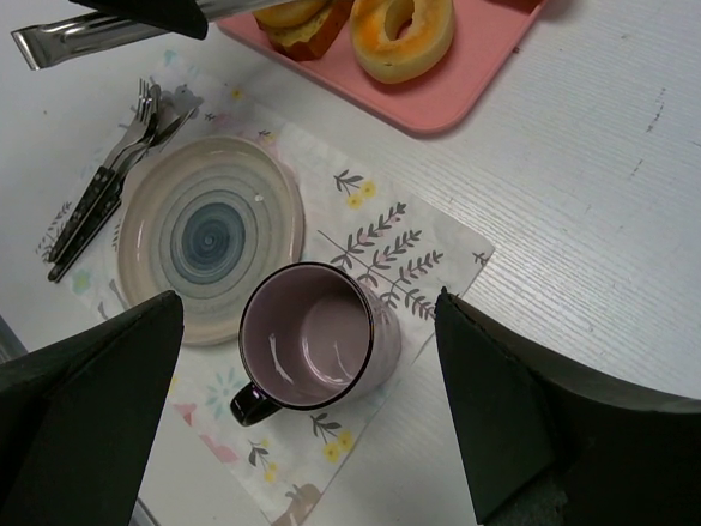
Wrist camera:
[INFO] fingertip-to-swirl-patterned plate at <138, 274> distance: 339 mm
[INFO] claw tip to the purple mug at <316, 336> distance: 220 mm
